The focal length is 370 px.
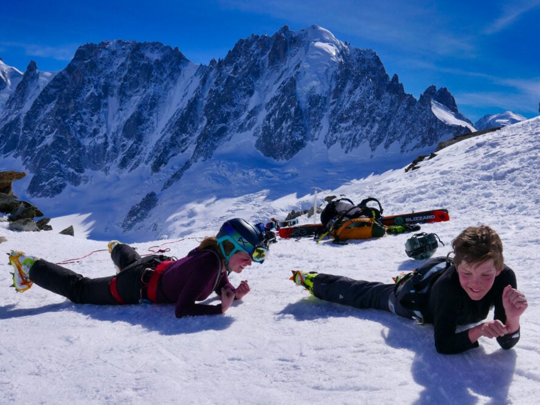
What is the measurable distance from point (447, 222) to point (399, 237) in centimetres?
185

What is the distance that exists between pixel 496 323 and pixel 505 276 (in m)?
0.44

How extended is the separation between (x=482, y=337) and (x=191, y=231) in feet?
251

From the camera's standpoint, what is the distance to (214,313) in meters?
3.77

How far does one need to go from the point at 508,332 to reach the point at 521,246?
4.00 m

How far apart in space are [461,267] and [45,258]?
8.46 metres

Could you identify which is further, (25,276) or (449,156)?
(449,156)

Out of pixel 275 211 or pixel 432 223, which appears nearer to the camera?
pixel 432 223

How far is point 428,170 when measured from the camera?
703 inches

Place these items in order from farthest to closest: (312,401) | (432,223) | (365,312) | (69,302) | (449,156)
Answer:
(449,156) → (432,223) → (69,302) → (365,312) → (312,401)

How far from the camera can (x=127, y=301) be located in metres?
4.23

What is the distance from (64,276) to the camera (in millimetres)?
4430

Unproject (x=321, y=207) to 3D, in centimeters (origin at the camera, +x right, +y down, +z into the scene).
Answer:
(246, 24, 1770)

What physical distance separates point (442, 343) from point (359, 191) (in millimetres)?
16832

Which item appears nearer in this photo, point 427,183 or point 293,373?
point 293,373

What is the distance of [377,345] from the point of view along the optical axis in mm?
2799

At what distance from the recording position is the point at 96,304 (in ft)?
14.2

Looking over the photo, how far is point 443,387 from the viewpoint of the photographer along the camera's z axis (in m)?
2.26

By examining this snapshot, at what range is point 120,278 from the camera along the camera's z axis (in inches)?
167

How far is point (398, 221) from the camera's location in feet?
32.2

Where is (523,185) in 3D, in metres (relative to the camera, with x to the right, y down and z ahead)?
(7.19, -0.49, 10.64)

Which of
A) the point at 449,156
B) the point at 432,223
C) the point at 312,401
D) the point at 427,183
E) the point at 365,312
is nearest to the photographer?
the point at 312,401

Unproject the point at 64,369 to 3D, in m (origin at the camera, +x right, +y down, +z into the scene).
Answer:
(-1.45, 1.17, 2.64)
